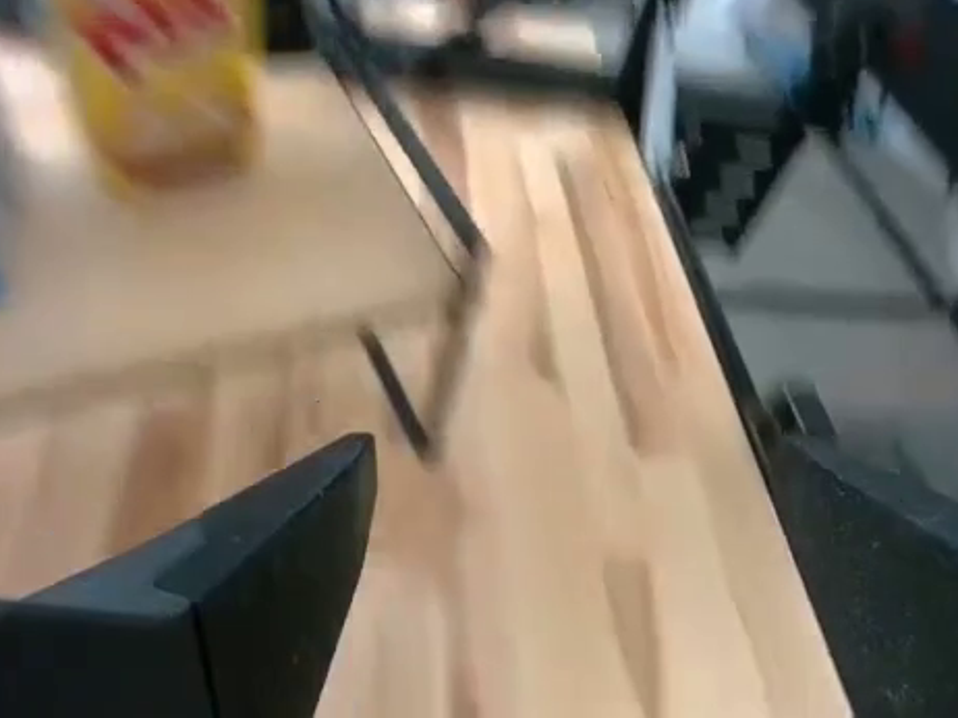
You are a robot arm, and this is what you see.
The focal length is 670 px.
Question: Estimate the left/right move needed to align the gripper with the yellow cereal box at column 156, row 25. (Unit: millimetres) Format: JSON Use signs: + is left.
Answer: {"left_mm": 158}

Question: remaining fingertip advance to the yellow cereal box at column 156, row 25, in millimetres? Format: JSON
Answer: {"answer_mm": 199}

Question: Looking through the gripper camera, what's the vertical distance between the gripper's aim line and the yellow cereal box at column 156, row 25, in millimetres? Format: JSON Count down as positive.
Answer: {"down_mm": -86}

